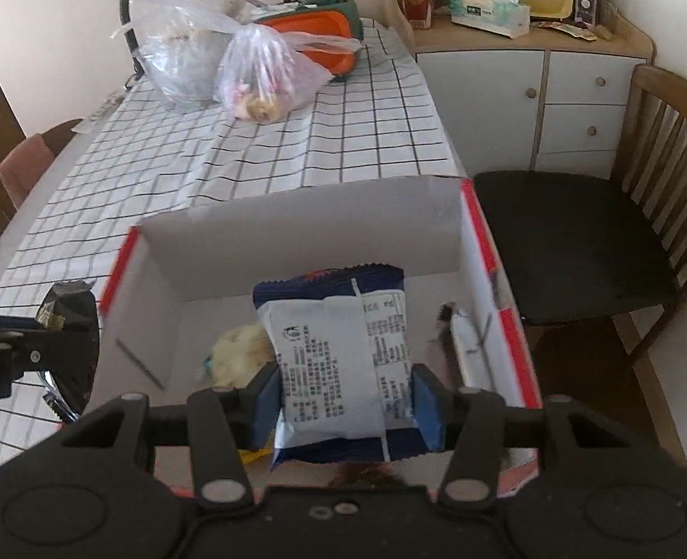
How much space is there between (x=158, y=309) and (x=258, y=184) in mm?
231

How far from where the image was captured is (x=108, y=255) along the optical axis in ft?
1.517

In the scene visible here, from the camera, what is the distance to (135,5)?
0.799 metres

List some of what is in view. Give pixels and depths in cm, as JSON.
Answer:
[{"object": "red cardboard box", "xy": [301, 225], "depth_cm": 32.9}, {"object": "crinkled white-and-blue plastic wrapper", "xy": [340, 364], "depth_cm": 14.1}]

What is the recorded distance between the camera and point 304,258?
354 millimetres

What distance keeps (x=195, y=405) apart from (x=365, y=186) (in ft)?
0.796

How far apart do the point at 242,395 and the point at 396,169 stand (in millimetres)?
423

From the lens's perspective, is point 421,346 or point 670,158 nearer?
point 421,346

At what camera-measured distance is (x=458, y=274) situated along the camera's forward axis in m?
0.363

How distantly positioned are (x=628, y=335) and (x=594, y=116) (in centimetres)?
61.5

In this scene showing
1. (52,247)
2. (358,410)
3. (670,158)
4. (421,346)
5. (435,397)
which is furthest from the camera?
(670,158)

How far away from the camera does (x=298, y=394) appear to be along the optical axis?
136mm

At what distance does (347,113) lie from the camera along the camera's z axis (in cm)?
59.8

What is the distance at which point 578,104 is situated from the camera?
77.2 centimetres

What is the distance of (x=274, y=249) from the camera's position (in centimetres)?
34.7

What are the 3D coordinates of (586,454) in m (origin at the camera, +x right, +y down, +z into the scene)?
(0.043, 0.031, 0.059)

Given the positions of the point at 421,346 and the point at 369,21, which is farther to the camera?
the point at 369,21

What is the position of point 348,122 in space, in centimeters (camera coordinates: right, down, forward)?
(0.7, -23.0, 57.8)
